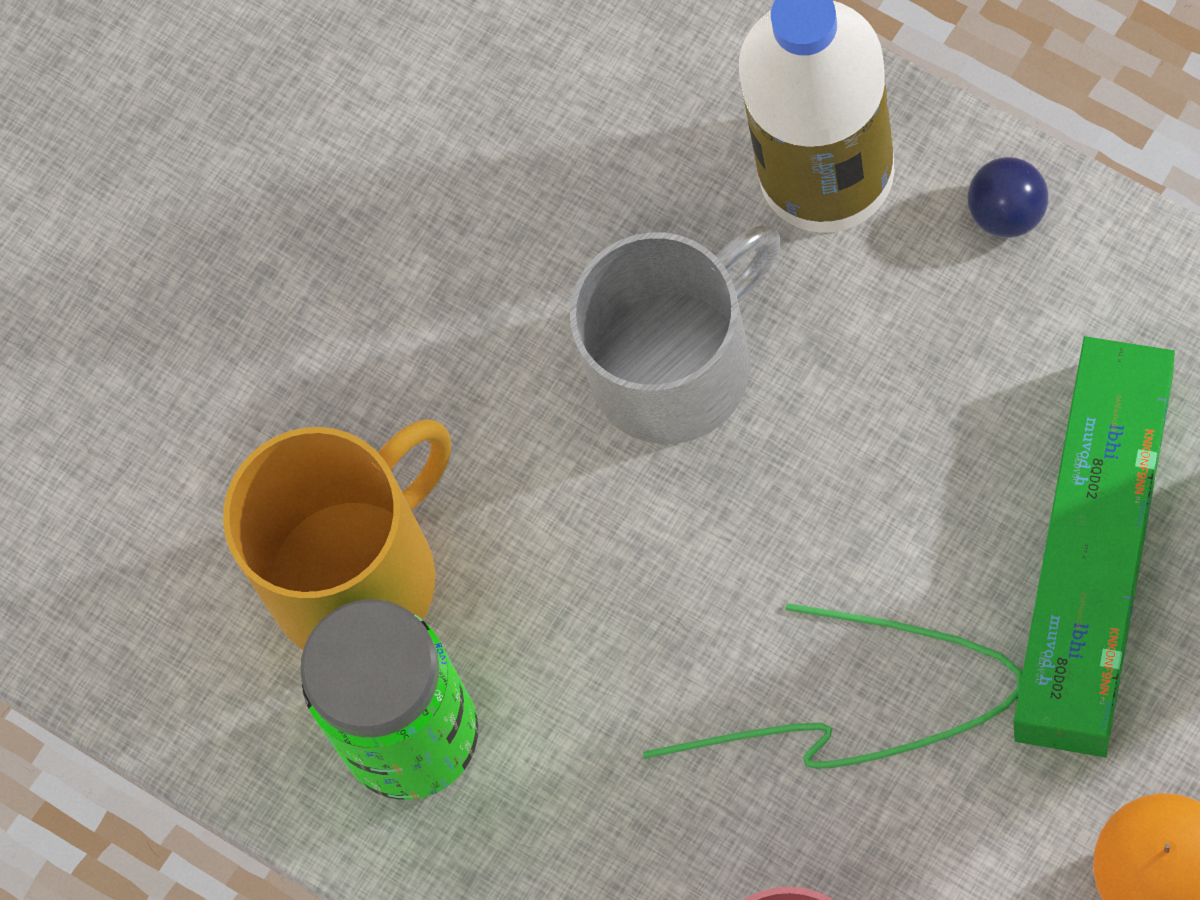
Operator: Say the depth of the mug @ (x=333, y=523). I need it in m.
Robot: That's 2.02 metres.
Operator: Say the depth of the box @ (x=1094, y=547). I need it in m.
Robot: That's 1.94 metres.
Operator: Say the depth of the bottle @ (x=818, y=114). I need it in m.
Robot: That's 1.92 metres.
